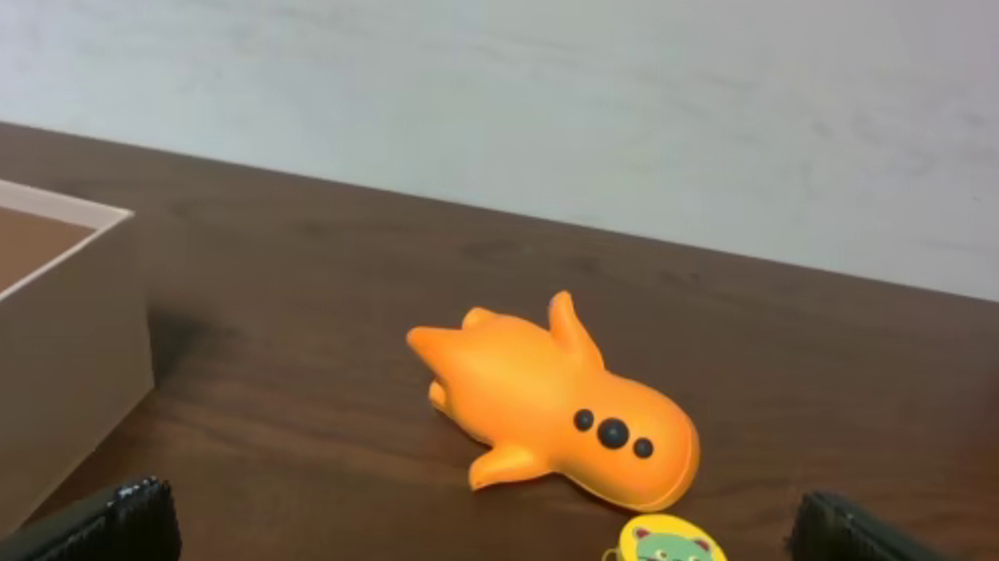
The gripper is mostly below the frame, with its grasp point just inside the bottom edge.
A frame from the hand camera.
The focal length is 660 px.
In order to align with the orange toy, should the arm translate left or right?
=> right
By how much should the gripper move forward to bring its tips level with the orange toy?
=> approx. 18.0 cm
